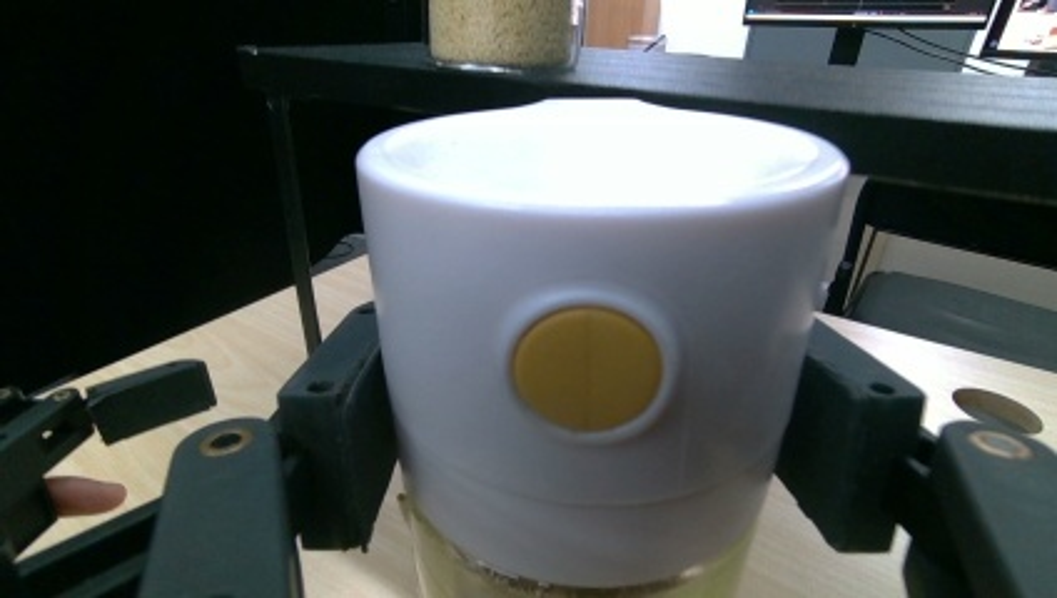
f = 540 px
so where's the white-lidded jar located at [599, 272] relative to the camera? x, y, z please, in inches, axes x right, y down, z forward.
[0.3, -0.1, 2.0]
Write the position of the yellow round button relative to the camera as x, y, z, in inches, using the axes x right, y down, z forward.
[0.3, 0.3, 2.2]
